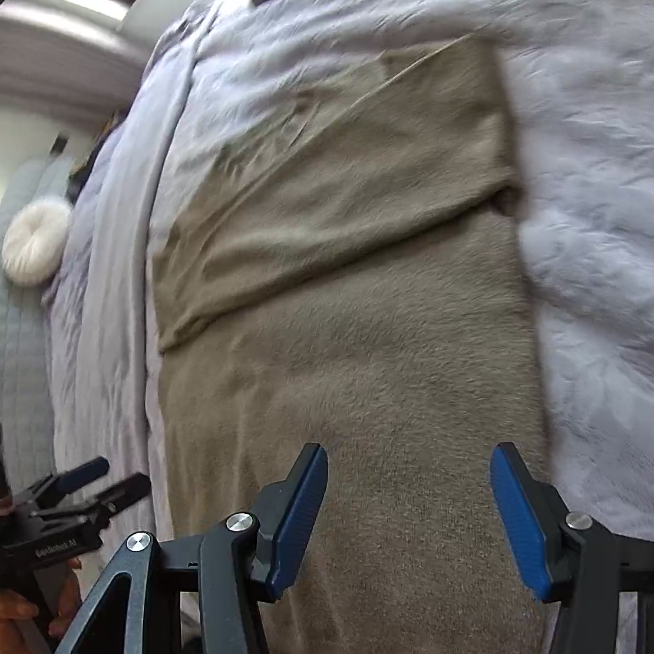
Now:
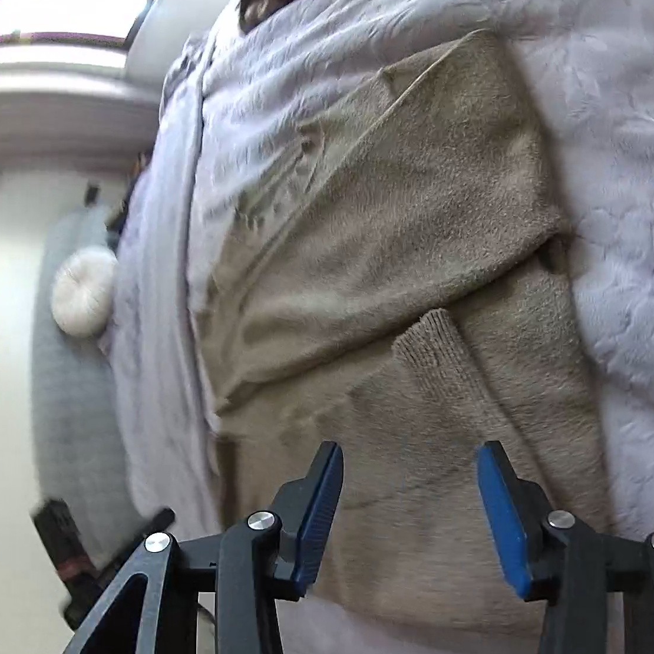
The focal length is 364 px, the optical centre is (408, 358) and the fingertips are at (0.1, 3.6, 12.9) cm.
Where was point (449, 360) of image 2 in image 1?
[405, 282]
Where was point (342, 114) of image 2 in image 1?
[339, 84]
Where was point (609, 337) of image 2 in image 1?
[545, 260]
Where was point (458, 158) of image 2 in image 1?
[436, 127]
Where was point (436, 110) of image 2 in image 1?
[424, 90]
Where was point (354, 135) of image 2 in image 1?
[347, 103]
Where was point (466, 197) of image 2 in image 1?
[438, 155]
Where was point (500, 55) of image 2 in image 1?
[486, 56]
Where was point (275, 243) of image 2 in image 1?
[251, 189]
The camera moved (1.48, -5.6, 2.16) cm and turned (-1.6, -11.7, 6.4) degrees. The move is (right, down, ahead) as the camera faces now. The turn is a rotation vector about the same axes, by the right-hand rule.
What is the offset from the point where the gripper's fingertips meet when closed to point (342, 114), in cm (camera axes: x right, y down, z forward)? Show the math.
Match in image 1: (339, 84)
Lens distortion: too large to triangulate
Estimated depth ≈ 24.1 cm
Right of the camera ≈ -5.3 cm
Down from the camera ≈ -19.7 cm
From the fingertips = (right, down, depth) - fingertips = (-5.3, -19.7, 24.1) - (0.1, 3.6, 12.9) = (-5.4, -23.3, 11.2) cm
Would the fingertips close on that exact spot? no
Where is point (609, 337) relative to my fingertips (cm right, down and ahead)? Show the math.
Match in image 1: (545, 260)
Lens distortion: too large to triangulate
Estimated depth ≈ 13.4 cm
Right of the camera ≈ 8.3 cm
Down from the camera ≈ -0.9 cm
From the fingertips = (right, down, depth) - fingertips = (8.3, -0.9, 13.4) - (0.1, 3.6, 12.9) = (8.2, -4.5, 0.5) cm
Would the fingertips close on that exact spot? no
